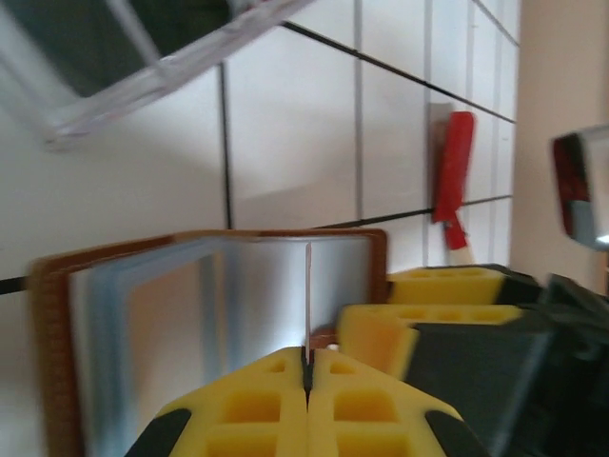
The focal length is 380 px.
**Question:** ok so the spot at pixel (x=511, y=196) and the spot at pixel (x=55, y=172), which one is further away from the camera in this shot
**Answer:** The spot at pixel (x=511, y=196).

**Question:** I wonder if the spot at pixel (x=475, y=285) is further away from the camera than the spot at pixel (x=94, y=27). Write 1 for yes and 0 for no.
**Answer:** 1

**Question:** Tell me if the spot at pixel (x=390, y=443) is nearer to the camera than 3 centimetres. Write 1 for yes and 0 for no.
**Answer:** 0

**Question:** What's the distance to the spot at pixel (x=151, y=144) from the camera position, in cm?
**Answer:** 13.1 centimetres.

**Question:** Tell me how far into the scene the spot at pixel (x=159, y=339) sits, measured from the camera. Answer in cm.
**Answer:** 12.9 centimetres.

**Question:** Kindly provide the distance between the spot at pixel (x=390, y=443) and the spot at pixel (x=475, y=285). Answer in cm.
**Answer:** 12.2 centimetres.

